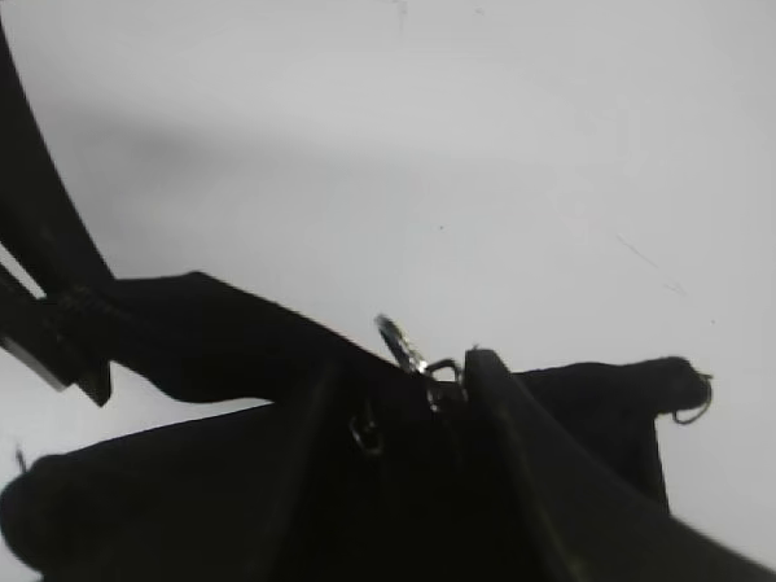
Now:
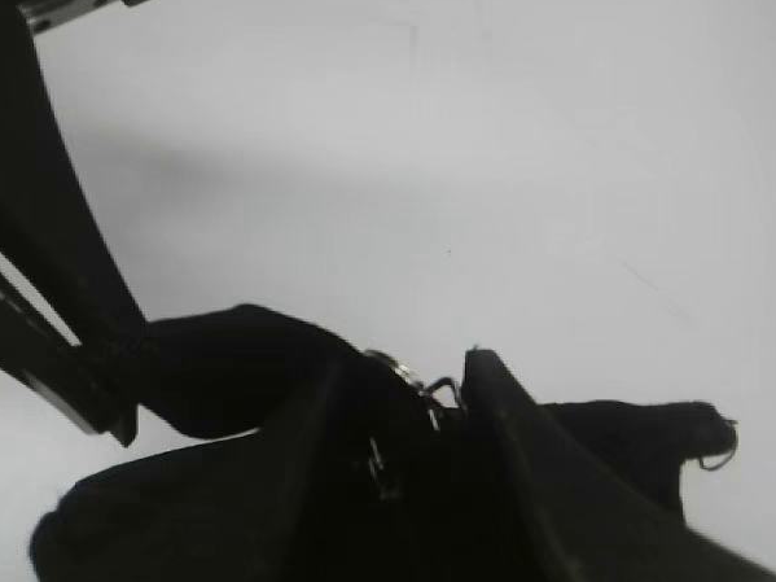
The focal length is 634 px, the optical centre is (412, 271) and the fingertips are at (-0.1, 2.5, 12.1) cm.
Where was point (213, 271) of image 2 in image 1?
[195, 244]
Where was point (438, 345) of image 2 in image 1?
[429, 316]
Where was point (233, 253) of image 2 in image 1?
[217, 226]
